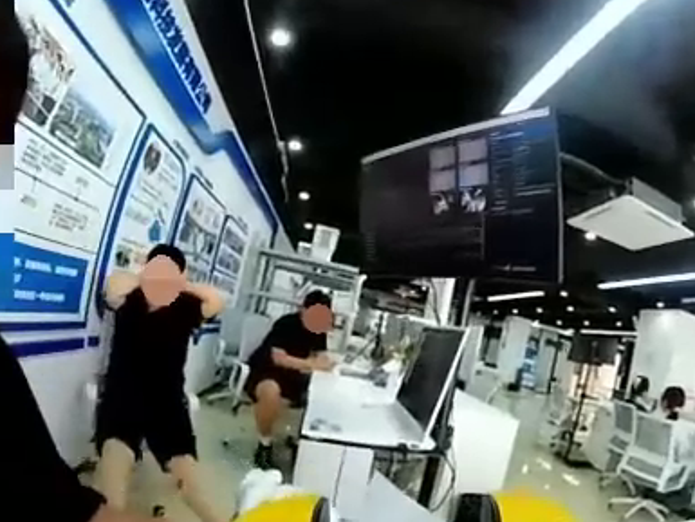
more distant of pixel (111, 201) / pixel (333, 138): pixel (333, 138)
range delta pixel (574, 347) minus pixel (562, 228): 3.58 meters
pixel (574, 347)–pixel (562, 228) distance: 4.54 meters
